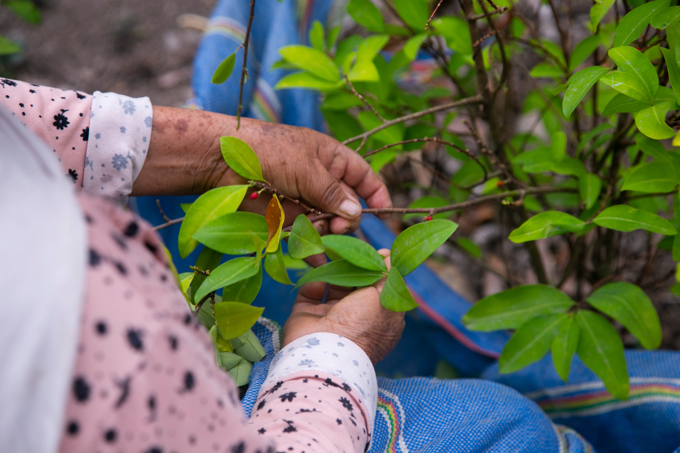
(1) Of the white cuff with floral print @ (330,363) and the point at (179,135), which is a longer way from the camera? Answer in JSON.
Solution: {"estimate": "point at (179,135)"}
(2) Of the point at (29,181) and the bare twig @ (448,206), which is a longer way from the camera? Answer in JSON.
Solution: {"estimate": "bare twig @ (448,206)"}
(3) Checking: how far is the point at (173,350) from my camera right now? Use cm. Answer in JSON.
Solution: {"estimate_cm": 33.4}
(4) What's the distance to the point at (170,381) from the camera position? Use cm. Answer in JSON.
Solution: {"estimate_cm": 33.3}
